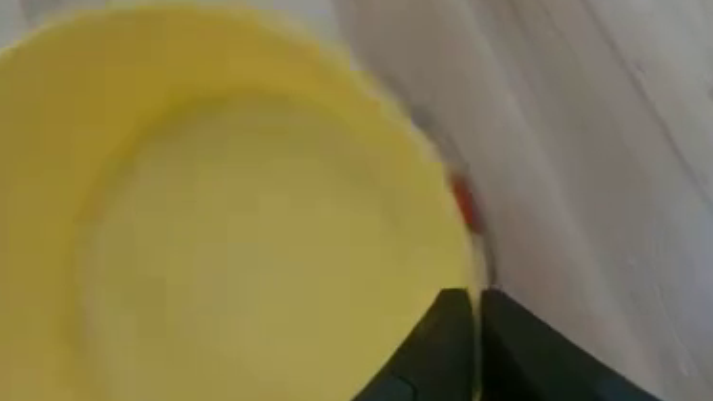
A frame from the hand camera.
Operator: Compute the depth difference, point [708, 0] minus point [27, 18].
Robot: -11.4cm
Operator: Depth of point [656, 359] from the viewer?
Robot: 15.3cm
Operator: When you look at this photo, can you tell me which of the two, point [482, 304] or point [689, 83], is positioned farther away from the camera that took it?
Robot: Point [689, 83]
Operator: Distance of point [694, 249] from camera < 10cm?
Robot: Nope
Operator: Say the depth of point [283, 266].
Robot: 15.0cm
